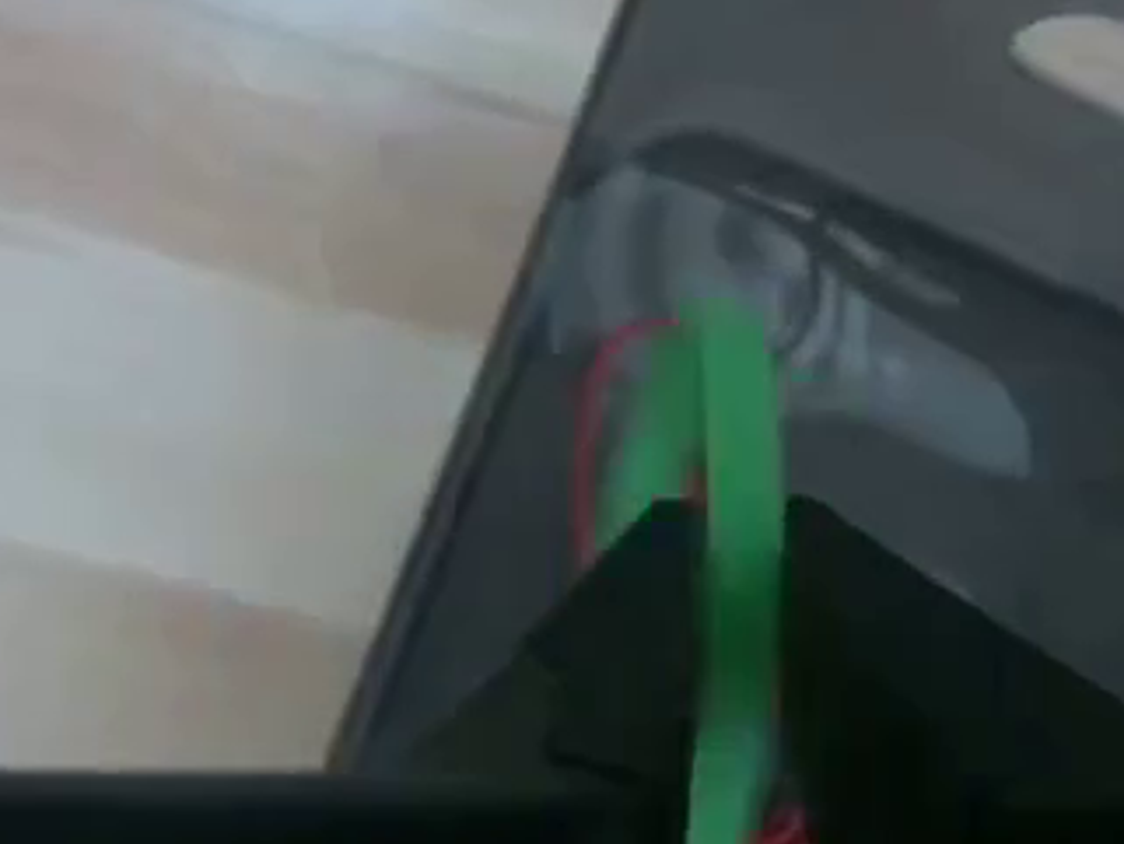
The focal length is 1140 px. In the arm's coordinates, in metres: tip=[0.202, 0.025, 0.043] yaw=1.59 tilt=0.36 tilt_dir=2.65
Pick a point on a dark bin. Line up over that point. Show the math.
Dark bin: pixel (1045, 306)
Where the gripper would land: (626, 451)
Error right in the picture ≈ 0.069 m
Error up in the picture ≈ 0.023 m
Picture right, in the arm's axes = (cos(yaw), sin(yaw)) = (cos(1.59), sin(1.59)) = (-0.019, 1.000)
Picture up, in the arm's axes = (-sin(yaw), cos(yaw)) = (-1.000, -0.019)
Move = error right × picture right + error up × picture up = 0.069 × (-0.019, 1.000) + 0.023 × (-1.000, -0.019) = (-0.024, 0.069) m
New position = tip + move = (0.202, 0.025) + (-0.024, 0.069) = (0.178, 0.094) m
Distance to move = √((-0.024)² + 0.069²) = 0.073 m
Lined up already (within 0.02 m)? 0.073 ≥ 0.02, so no
